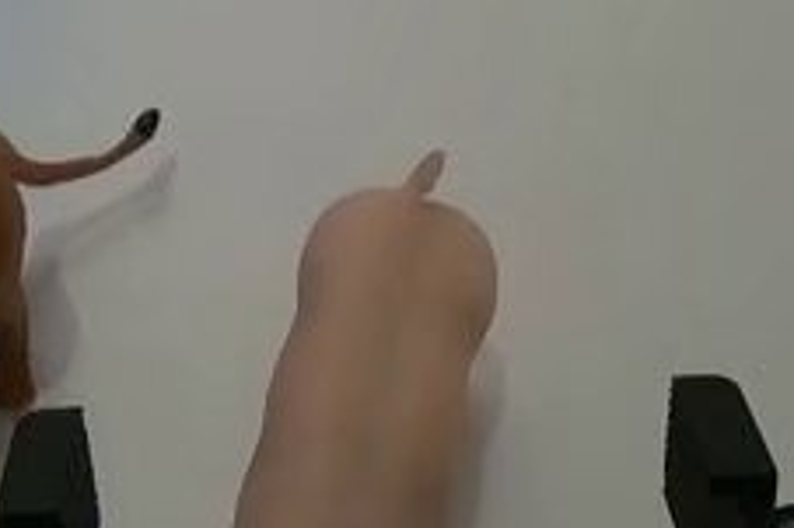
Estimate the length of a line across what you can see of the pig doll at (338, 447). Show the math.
Real size ≈ 2.7 cm
Endpoints: (263, 422), (451, 486)
Size in the image = √((451 - 263)² + (486 - 422)²) = 199 px
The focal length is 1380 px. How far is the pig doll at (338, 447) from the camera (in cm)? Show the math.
Distance = focal length × real size / size in the image = 1380 × 2.7 / 199 = 18.7 cm
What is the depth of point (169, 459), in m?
0.224
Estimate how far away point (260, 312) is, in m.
0.242
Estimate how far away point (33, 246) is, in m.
0.250
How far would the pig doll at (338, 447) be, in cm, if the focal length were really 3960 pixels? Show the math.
Distance = focal length × real size / size in the image = 3960 × 2.7 / 199 = 53.7 cm
